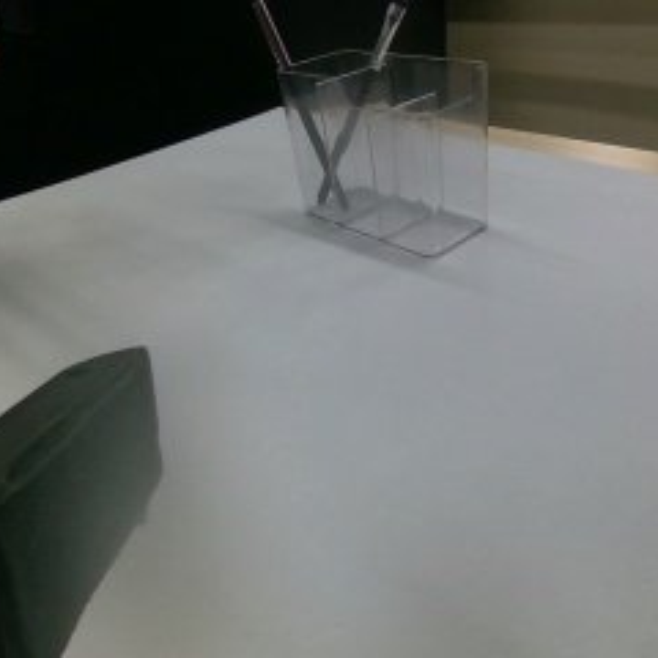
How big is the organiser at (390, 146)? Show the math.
Real span: about 11.8 cm
Opposite edges: (383, 58), (383, 239)
Apparent span = 239 - 58 = 181 px
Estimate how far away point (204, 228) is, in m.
0.43
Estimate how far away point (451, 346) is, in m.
0.28
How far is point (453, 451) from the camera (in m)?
0.23
